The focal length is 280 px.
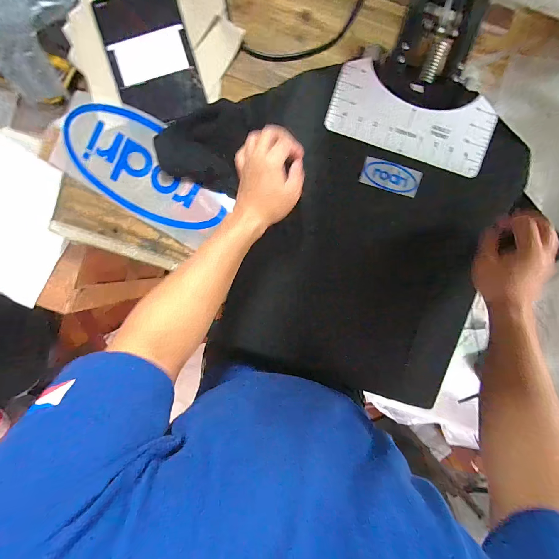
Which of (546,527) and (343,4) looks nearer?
(546,527)

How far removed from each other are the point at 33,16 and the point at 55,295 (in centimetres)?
54.8

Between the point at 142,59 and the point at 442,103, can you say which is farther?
the point at 142,59

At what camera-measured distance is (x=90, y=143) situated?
56.6 cm

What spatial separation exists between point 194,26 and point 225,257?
0.507 m

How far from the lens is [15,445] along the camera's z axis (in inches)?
7.36

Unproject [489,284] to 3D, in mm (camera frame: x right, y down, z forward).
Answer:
(288, 7, 389)

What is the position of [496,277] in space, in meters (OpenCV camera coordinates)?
(0.292, -0.003, 0.384)

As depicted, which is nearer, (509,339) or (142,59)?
(509,339)

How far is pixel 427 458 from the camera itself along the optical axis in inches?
41.14

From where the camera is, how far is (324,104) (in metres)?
0.450

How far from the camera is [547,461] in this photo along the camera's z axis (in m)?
0.292

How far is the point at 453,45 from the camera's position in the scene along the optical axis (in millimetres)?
522

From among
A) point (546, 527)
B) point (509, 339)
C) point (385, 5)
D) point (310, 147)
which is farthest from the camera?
point (385, 5)

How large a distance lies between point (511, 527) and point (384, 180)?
0.434 metres

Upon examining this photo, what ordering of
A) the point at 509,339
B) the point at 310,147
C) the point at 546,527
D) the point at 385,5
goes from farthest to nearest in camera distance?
1. the point at 385,5
2. the point at 310,147
3. the point at 509,339
4. the point at 546,527

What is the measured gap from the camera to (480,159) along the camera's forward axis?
45.3 cm

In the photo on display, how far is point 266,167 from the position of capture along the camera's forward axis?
37.0cm

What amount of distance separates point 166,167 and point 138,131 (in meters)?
0.084

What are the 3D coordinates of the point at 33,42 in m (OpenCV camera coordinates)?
(-0.465, -0.447, 0.537)

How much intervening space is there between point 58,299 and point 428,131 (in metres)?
0.843

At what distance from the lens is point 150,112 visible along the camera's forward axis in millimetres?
564

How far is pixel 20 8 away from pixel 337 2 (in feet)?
1.895
